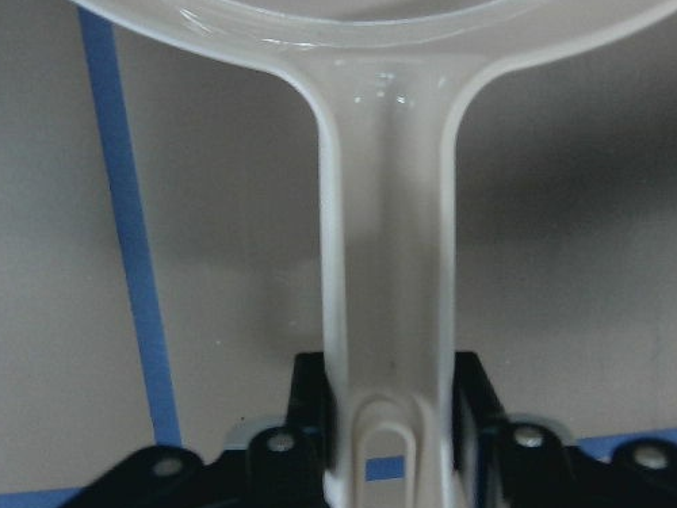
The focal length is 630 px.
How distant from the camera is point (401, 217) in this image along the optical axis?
150 mm

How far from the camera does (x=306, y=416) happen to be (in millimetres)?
124

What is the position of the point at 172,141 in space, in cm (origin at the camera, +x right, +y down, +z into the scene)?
(-5.6, -3.8, 21.2)

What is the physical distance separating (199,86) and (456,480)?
0.143 m

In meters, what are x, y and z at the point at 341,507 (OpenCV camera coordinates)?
(0.001, 0.058, 0.148)

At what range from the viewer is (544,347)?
23.9 cm

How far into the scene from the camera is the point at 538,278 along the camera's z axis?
23.1 centimetres

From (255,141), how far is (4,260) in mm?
98

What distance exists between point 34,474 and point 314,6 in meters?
0.203

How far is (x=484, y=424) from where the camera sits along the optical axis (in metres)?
0.122

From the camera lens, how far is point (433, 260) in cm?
14.5

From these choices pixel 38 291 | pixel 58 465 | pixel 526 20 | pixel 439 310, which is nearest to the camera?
pixel 439 310

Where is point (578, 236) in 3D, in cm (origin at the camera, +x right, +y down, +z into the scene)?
(8.6, -0.6, 22.7)

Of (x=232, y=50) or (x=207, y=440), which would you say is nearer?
(x=232, y=50)

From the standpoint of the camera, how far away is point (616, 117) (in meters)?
0.215

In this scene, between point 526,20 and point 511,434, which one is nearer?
point 511,434

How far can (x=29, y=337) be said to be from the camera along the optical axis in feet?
0.757

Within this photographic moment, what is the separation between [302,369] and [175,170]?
0.328 feet

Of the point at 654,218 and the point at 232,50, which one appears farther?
the point at 654,218

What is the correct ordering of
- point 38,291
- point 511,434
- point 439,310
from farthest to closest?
point 38,291 > point 439,310 > point 511,434

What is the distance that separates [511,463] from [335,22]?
0.450 ft

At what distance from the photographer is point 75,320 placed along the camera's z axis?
0.229 m

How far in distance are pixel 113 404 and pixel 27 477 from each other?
4.7cm
